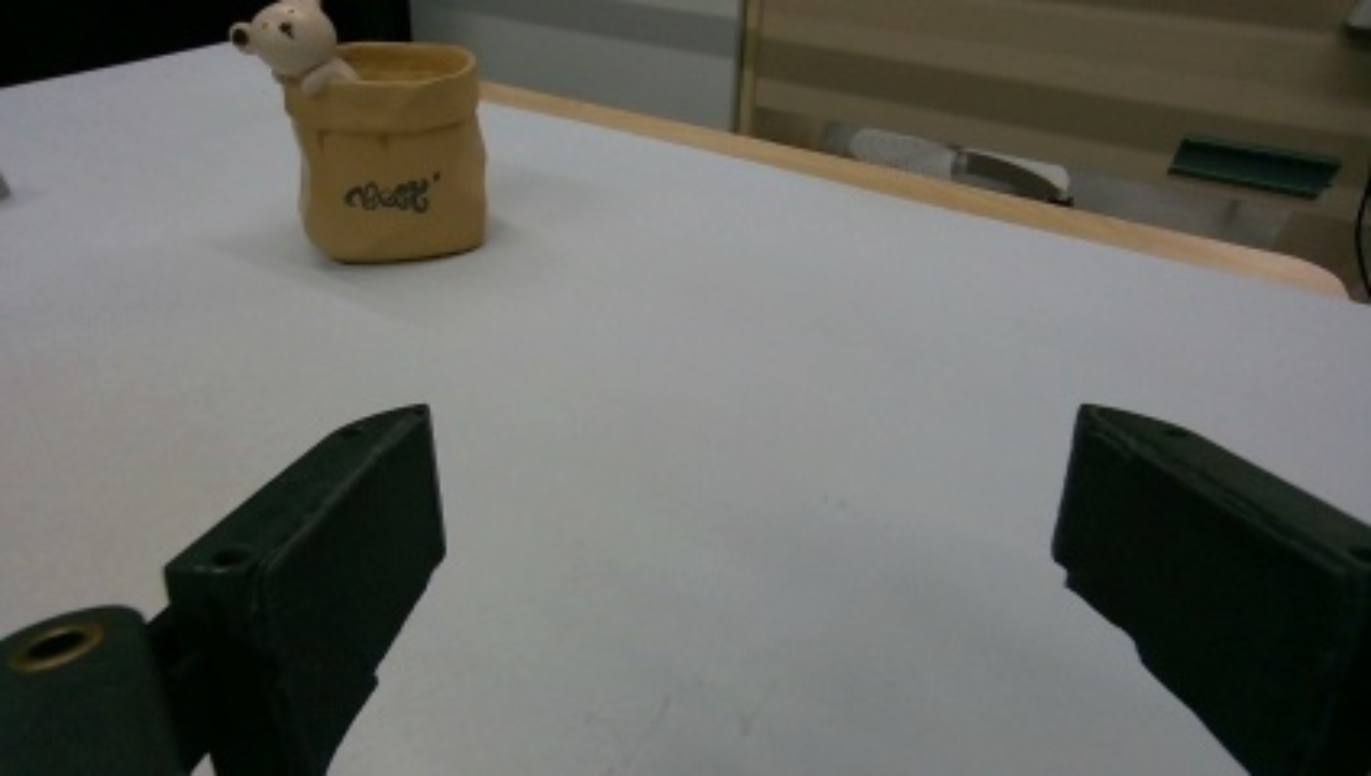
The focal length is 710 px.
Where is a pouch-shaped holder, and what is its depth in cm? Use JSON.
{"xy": [386, 130], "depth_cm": 27.3}
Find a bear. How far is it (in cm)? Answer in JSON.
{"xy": [289, 33], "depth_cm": 24.6}
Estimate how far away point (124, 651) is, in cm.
5.5
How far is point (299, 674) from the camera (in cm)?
6.4
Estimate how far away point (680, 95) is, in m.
1.507
